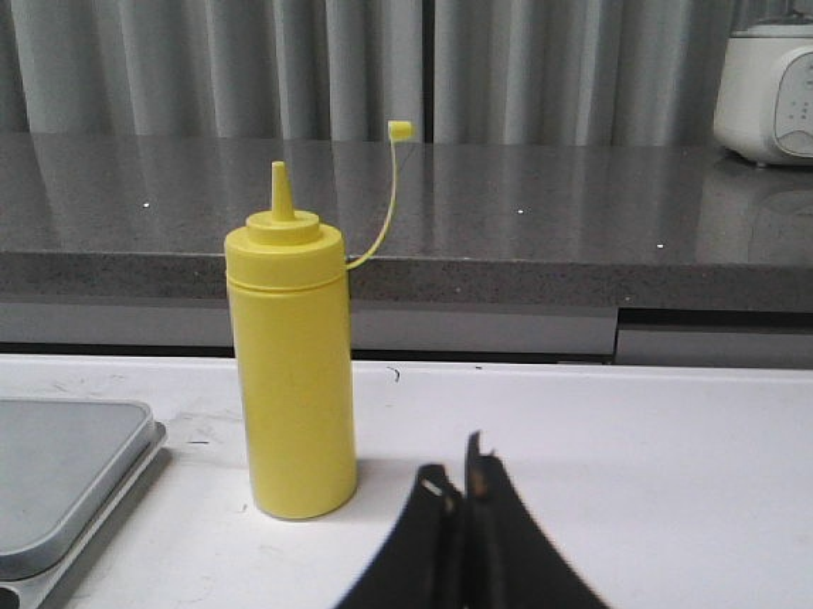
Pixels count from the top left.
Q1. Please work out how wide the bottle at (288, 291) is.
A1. roughly 0.060 m

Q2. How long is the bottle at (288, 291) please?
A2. roughly 0.201 m

